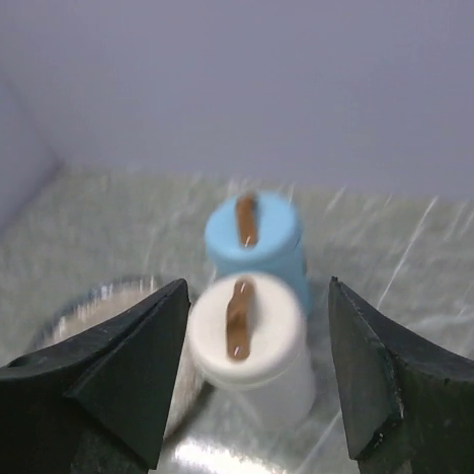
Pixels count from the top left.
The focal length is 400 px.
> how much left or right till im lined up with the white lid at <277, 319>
1.1 cm right
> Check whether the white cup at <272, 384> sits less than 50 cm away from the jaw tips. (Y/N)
Y
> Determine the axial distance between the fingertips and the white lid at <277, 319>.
9.0 cm
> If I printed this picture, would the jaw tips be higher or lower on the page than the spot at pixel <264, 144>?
lower
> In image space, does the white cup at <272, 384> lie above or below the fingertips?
below
